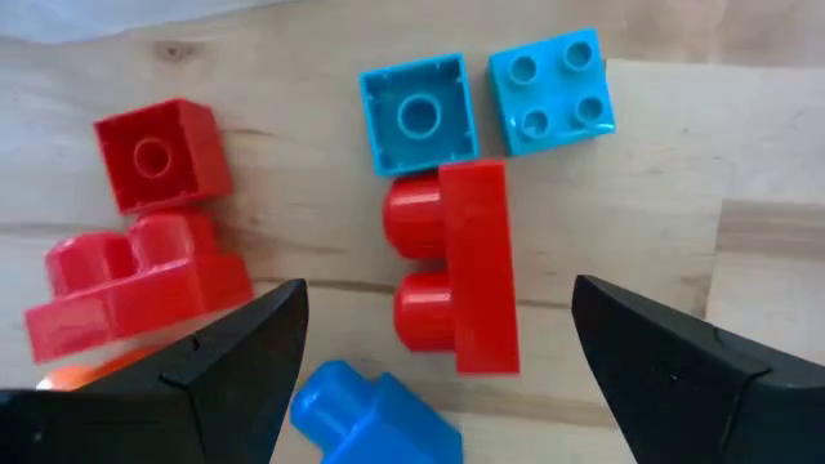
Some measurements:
Is the red studded plastic block at <145, 279> beyond where the jaws end up after a 40 millimetres advance along their pointing direction?
[a] No [b] Yes
Answer: [a] No
Is the red two-stud block at <445, 206> beyond where the jaws end up after a 40 millimetres advance along their pointing direction?
[a] Yes [b] No
Answer: [b] No
Is the blue block at <548, 83> beyond where the jaws end up after a 20 millimetres advance along their pointing direction?
[a] No [b] Yes
Answer: [b] Yes
Could you tell me how far to the left or right the blue block at <548, 83> is from the fingers?
[a] 30 millimetres left [b] 30 millimetres right
Answer: [b] 30 millimetres right
In the photo, does the red studded plastic block at <145, 279> appear to the left of the hand?
[a] No [b] Yes
Answer: [b] Yes
in gripper-cam coordinates, is the blue block at <548, 83> an up move or a down move?
[a] up [b] down
Answer: [a] up
